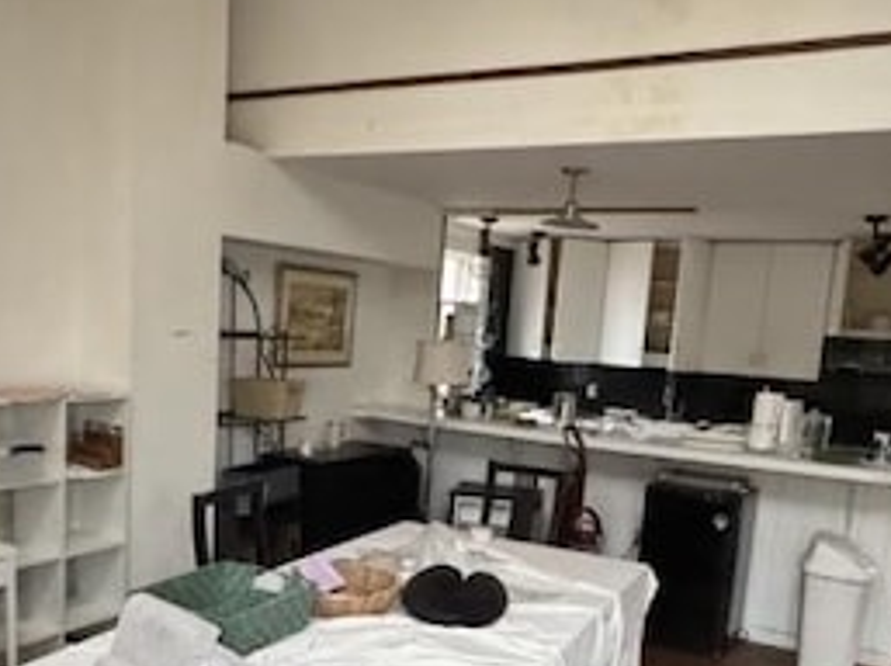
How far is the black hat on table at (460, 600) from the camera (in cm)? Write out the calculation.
Edge pixels: (402, 587), (508, 607)
Actual size ≈ 27.8 cm
Apparent size = √((508 - 402)² + (607 - 587)²) = 108 px
Focal length ≈ 910 px
Distance from the camera = focal length · actual size / apparent size = 910 · 27.8 / 108 = 234.2 cm
